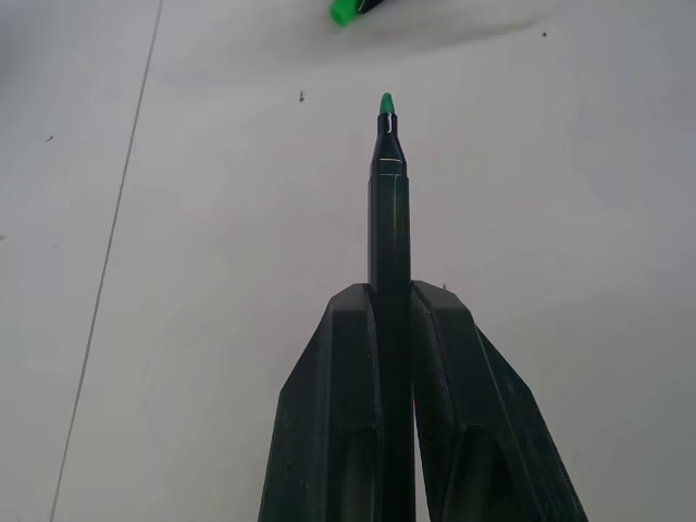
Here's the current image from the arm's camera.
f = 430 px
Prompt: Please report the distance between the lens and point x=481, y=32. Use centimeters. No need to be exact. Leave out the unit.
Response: 22

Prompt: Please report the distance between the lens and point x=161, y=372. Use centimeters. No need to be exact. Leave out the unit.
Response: 21

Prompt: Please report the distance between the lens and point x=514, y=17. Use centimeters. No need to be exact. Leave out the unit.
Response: 22

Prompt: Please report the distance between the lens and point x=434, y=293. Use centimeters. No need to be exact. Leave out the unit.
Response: 8

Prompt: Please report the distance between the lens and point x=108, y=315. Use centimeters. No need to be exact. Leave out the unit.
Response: 23

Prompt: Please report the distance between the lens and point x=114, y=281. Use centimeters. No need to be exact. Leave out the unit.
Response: 24

